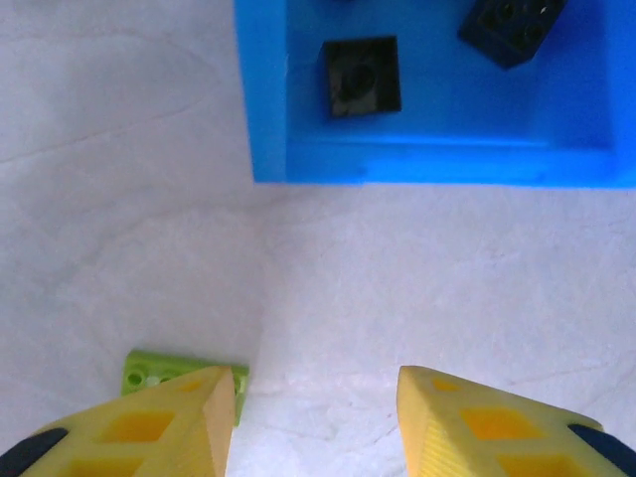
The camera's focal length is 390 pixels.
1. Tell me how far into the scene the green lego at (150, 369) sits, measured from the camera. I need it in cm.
Somewhere near 19.8 centimetres.
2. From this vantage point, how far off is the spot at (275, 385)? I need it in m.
Estimated at 0.218 metres.
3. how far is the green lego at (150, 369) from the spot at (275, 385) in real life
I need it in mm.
Estimated: 67 millimetres.
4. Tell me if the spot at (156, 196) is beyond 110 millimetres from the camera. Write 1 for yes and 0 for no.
1
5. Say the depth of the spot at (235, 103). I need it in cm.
It's about 18.8 centimetres away.
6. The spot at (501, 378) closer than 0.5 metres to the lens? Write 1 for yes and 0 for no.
1
